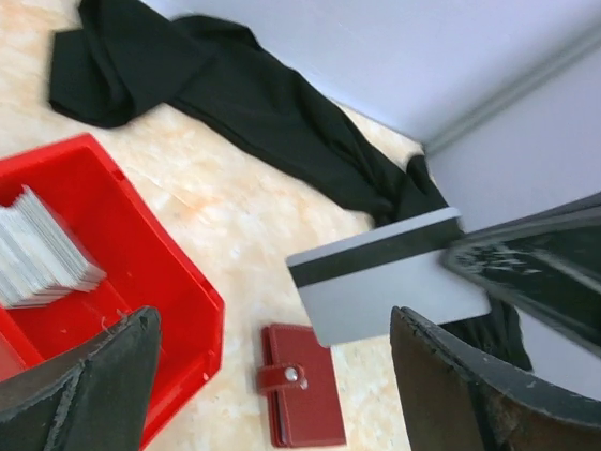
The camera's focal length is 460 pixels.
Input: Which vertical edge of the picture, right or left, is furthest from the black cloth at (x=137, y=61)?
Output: right
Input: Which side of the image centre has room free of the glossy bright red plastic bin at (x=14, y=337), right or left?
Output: right
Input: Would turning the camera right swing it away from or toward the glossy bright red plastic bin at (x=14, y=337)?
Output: away from
